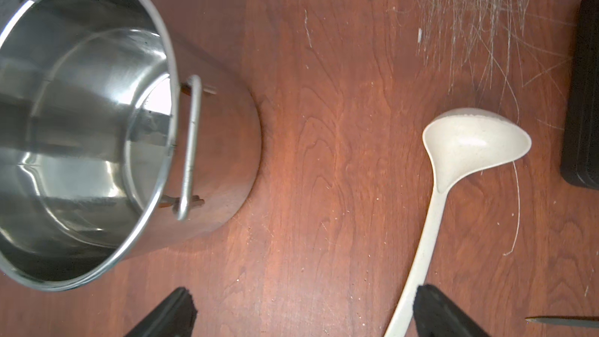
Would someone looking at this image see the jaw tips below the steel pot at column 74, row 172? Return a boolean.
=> true
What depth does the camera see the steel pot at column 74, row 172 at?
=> roughly 345 millimeters
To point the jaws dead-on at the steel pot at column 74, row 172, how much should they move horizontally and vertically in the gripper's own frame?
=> 319 millimeters left / 82 millimeters down
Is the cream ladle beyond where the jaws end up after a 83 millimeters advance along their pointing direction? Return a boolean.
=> true
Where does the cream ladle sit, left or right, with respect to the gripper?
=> right
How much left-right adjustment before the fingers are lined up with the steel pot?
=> 319 millimeters left
